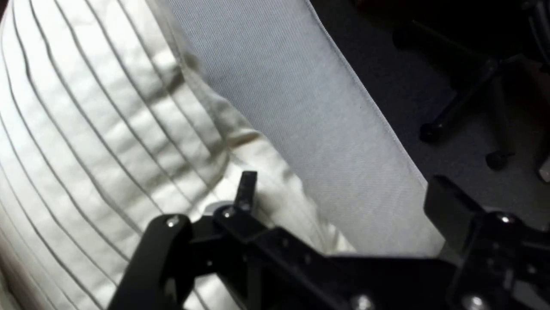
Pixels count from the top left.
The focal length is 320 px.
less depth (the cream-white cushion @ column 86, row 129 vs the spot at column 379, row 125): The cream-white cushion @ column 86, row 129.
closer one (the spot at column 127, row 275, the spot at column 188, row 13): The spot at column 127, row 275.
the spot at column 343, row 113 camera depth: 38 centimeters.
